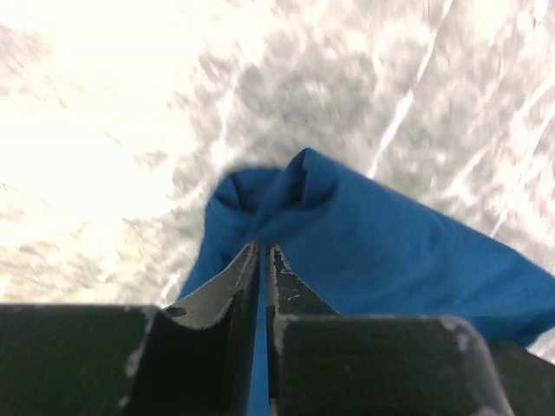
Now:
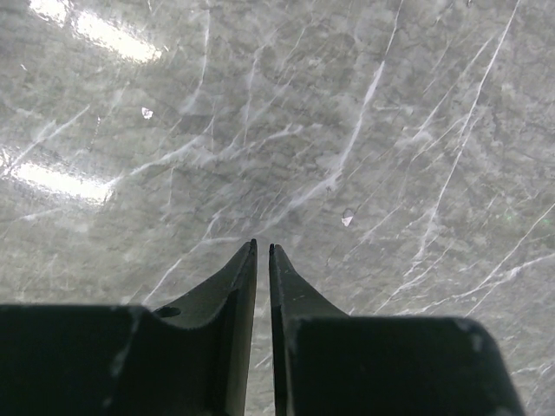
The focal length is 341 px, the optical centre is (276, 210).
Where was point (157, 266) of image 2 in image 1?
hidden
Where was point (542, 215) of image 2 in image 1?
out of view
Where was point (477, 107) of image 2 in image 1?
[533, 158]
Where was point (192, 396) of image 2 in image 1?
on the gripper
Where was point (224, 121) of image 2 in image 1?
[187, 161]
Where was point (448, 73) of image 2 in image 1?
[498, 113]
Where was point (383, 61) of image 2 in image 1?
[411, 94]
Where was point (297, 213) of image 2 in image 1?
hidden
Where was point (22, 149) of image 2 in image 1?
out of view
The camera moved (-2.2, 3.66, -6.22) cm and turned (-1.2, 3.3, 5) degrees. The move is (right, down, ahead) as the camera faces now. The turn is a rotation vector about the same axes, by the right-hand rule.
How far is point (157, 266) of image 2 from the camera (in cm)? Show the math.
In image 1: hidden, so can't triangulate
Depth by eye: about 25.8 cm
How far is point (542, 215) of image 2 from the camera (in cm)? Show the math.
In image 1: out of view, so can't triangulate
Depth by eye: about 36.0 cm
